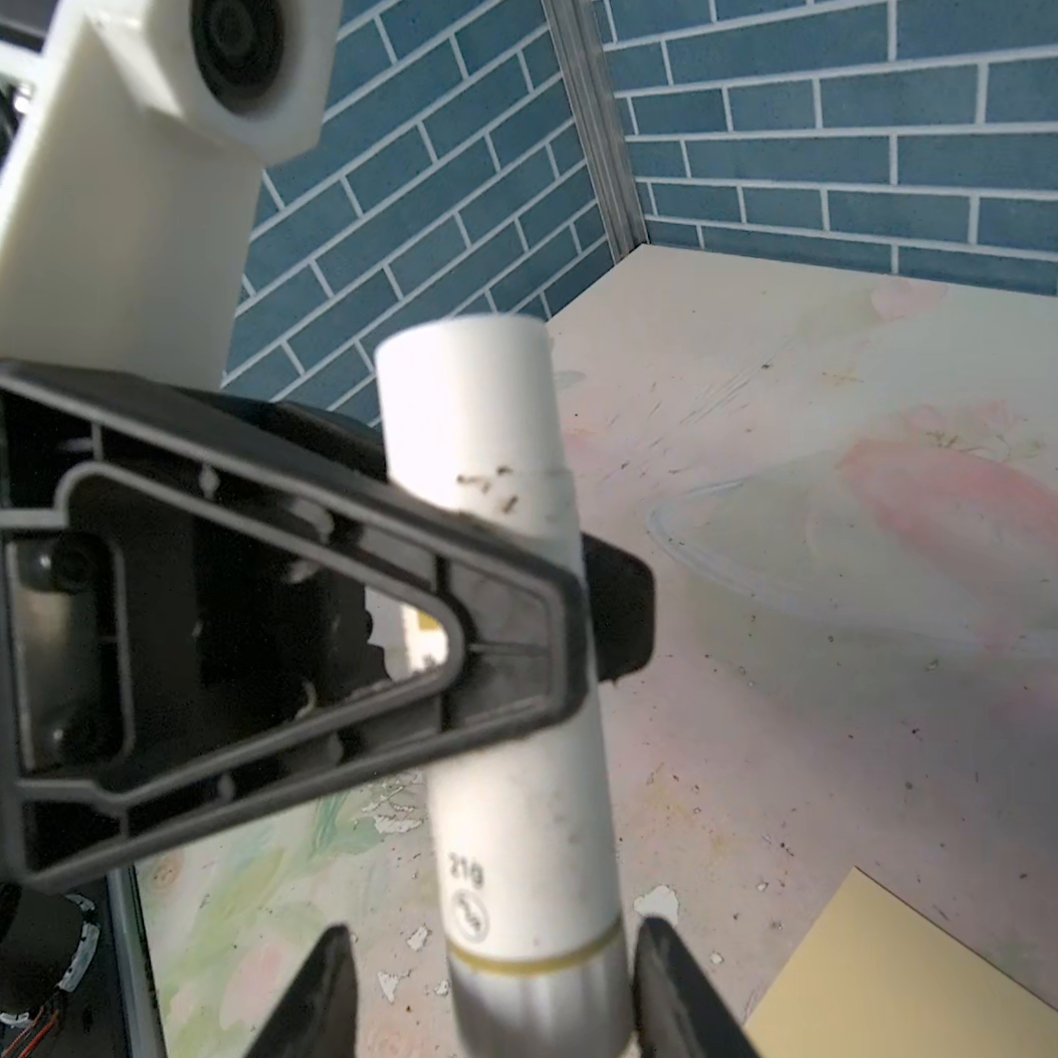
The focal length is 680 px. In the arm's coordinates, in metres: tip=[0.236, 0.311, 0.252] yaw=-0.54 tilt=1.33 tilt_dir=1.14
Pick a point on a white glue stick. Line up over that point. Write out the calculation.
White glue stick: pixel (521, 843)
Spot straight below the gripper: (477, 956)
Error right in the image ≈ 0.014 m
Error up in the image ≈ 0.004 m
Image right, in the arm's axes = (cos(yaw), sin(yaw)) = (cos(-0.54), sin(-0.54)) = (0.858, -0.514)
Image up, in the arm's axes = (-sin(yaw), cos(yaw)) = (0.514, 0.858)
Move = error right * image right + error up * image up = 0.014 * (0.858, -0.514) + 0.004 * (0.514, 0.858) = (0.014, -0.004) m
New position = tip + move = (0.236, 0.311) + (0.014, -0.004) = (0.250, 0.307) m
Distance to move = sqrt(0.014^2 + (-0.004)^2) = 0.015 m
Lined up before the move (within 0.02 m)? 0.015 < 0.02, so yes
